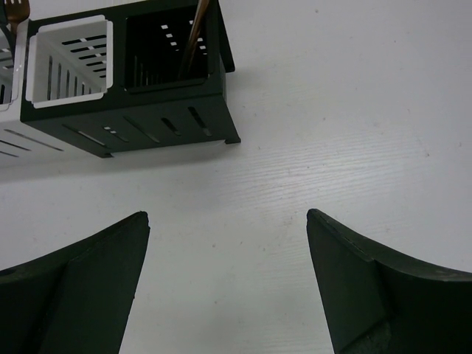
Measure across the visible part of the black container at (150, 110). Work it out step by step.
Physical size ≈ 23.3 cm
Edge pixels: (23, 90), (234, 67)
Size in pixels = √((234 − 23)² + (90 − 67)²) = 212 px
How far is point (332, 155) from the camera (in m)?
0.348
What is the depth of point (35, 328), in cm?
6.7
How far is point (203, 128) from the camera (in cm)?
31.3
